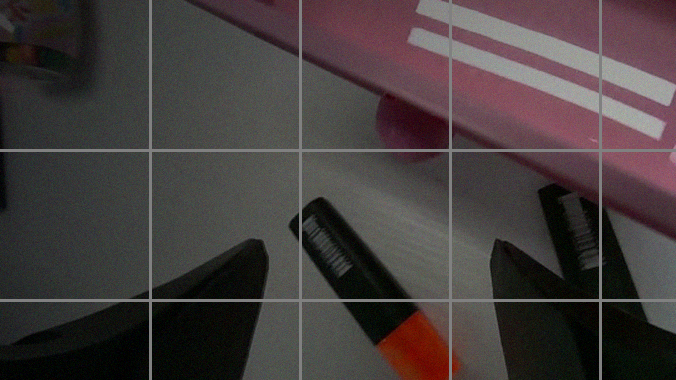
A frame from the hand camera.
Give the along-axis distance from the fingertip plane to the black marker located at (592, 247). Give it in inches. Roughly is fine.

1

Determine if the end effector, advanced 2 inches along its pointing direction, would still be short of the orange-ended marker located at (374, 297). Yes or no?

No

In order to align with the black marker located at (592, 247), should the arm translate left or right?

right

